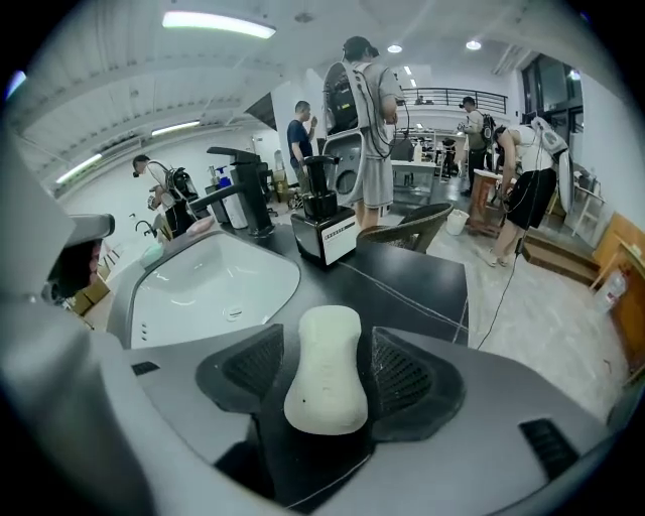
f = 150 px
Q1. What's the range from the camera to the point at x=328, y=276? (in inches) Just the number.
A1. 7.6

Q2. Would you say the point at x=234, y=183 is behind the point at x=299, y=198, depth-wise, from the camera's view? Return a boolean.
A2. False

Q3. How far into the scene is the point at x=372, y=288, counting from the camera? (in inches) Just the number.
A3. 6.6

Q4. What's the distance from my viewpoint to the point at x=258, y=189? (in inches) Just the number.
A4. 11.7

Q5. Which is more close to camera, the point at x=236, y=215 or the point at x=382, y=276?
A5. point at x=382, y=276

